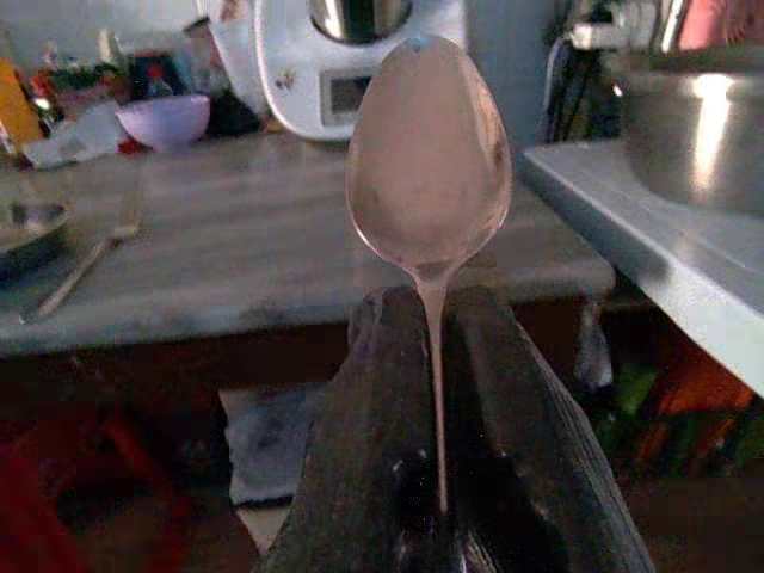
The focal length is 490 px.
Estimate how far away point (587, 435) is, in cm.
6.5
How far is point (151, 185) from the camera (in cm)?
58.4
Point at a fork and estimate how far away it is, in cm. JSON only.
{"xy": [125, 229], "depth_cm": 44.0}
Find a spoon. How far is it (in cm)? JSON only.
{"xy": [427, 185], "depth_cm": 11.2}
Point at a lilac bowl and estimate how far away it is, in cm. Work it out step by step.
Location: (147, 116)
Edges: (127, 130), (208, 117)
Size in the image = √((208 − 127)² + (130 − 117)²) = 82 px
Physical size ≈ 12.1 cm
Depth = focal length × physical size / size in the image = 490 × 12.1 / 82 = 72.3 cm
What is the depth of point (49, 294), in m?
0.348
